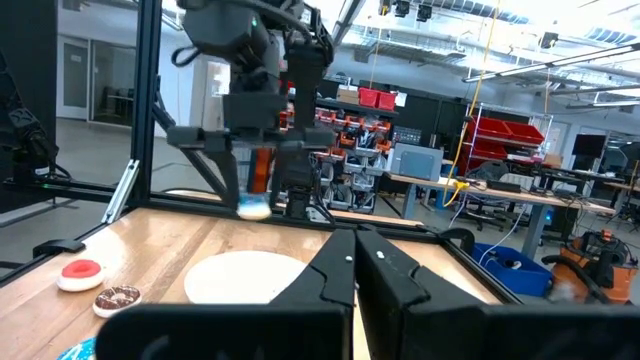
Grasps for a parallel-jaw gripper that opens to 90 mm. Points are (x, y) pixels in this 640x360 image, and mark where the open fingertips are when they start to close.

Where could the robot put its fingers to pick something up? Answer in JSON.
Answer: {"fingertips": [[46, 286], [113, 276]]}

